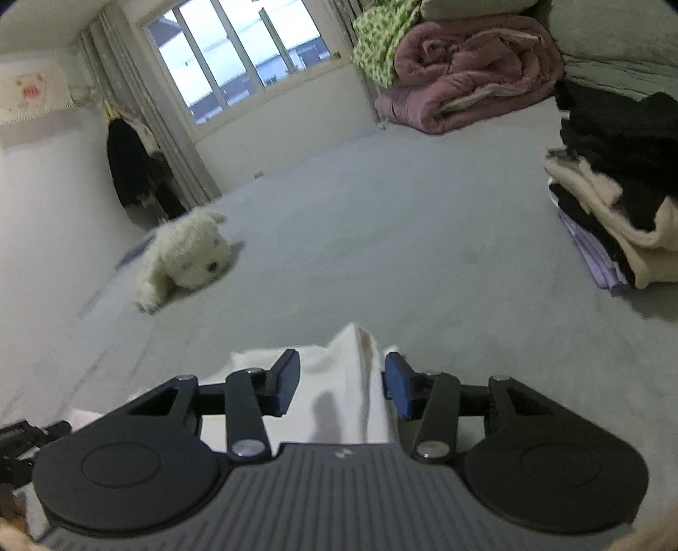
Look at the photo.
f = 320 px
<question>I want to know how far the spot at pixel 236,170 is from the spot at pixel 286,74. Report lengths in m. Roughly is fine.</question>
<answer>0.87 meters</answer>
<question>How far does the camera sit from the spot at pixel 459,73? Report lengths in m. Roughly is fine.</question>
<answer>0.61 meters</answer>
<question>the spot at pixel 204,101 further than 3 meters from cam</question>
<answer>no</answer>
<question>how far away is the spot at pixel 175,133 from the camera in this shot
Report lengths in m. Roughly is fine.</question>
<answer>1.99 meters</answer>
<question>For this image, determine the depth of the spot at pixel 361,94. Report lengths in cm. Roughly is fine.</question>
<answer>199 centimeters</answer>
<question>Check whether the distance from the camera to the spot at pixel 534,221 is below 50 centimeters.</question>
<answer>yes</answer>
